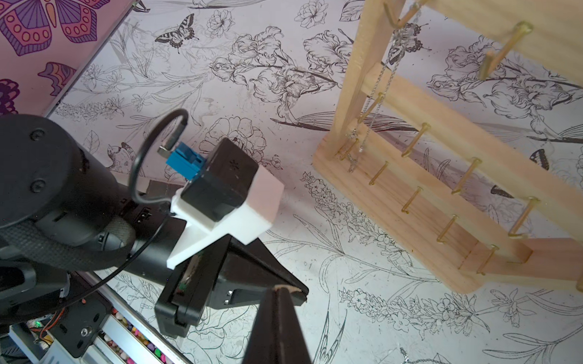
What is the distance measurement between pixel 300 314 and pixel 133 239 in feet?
0.77

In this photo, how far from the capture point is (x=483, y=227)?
247 mm

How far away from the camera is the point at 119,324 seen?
34.1cm

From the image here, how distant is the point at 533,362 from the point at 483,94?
317mm

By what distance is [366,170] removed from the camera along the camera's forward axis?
1.147 ft

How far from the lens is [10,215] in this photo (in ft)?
0.34

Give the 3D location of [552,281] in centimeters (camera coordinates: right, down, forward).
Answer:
(20.2, 7.1, 20.9)

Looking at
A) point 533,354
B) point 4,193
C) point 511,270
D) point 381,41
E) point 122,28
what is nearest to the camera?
point 4,193

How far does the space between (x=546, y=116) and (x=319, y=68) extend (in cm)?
32.7

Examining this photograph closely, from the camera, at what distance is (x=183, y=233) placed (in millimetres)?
167

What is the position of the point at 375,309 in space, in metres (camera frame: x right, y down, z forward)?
(0.104, 0.148, 0.325)

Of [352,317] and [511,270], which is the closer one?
[511,270]

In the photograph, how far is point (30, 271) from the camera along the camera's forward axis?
0.15 metres

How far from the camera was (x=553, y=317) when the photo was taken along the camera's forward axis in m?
0.31

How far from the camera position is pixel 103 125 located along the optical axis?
416 millimetres

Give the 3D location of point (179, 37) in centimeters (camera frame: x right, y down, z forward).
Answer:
(-21.9, -26.5, 44.6)

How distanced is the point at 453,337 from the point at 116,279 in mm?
454

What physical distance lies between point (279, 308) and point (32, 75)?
26.37 inches

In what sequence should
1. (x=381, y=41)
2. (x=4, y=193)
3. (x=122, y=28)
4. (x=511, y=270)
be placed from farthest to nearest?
(x=122, y=28)
(x=511, y=270)
(x=381, y=41)
(x=4, y=193)

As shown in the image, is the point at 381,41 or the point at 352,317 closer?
the point at 381,41

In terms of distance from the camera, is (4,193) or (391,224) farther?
(391,224)

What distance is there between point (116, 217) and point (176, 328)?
3.30 inches

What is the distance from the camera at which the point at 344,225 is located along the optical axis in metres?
0.35
